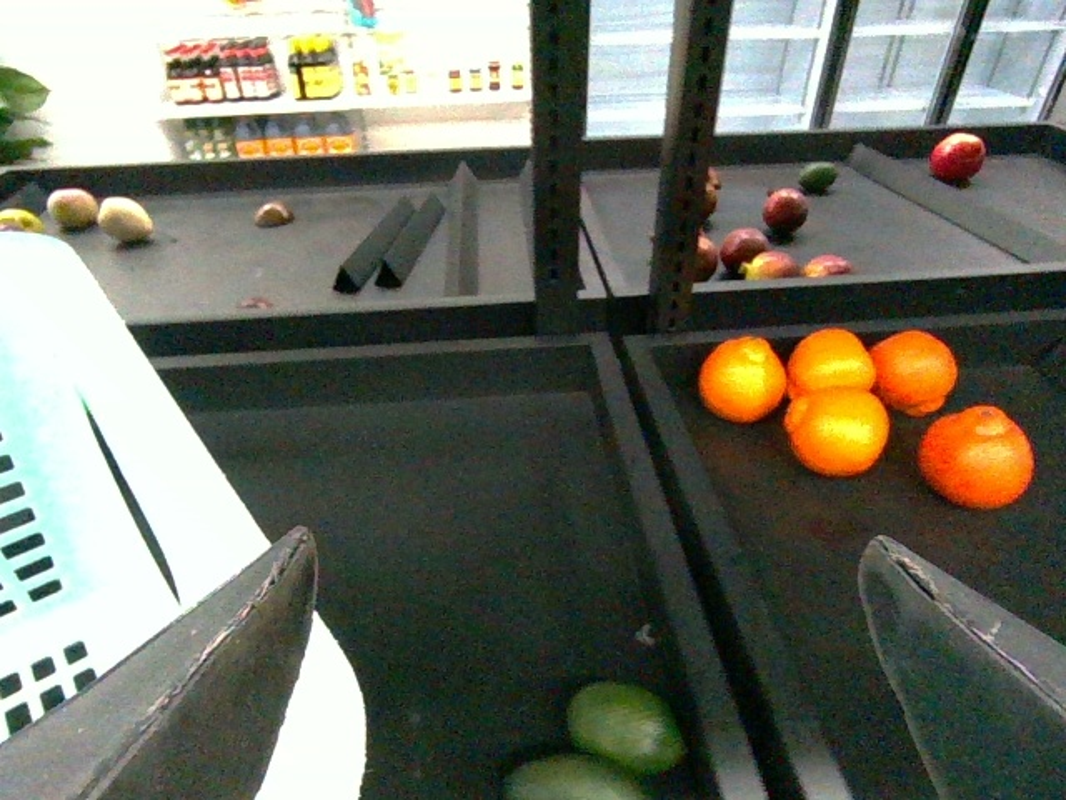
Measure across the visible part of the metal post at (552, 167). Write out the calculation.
Physical span ≈ 5.2 cm
Edge pixels: (532, 167), (580, 167)
Apparent span = 580 − 532 = 48 px
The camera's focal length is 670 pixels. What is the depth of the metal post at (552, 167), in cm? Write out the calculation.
Distance from the camera = focal length × physical span / apparent span = 670 × 5.2 / 48 = 72.6 cm
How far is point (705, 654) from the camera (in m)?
0.471
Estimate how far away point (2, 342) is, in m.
0.278
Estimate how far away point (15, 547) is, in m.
0.324
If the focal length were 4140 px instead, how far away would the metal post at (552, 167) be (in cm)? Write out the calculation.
Distance from the camera = focal length × physical span / apparent span = 4140 × 5.2 / 48 = 448.5 cm
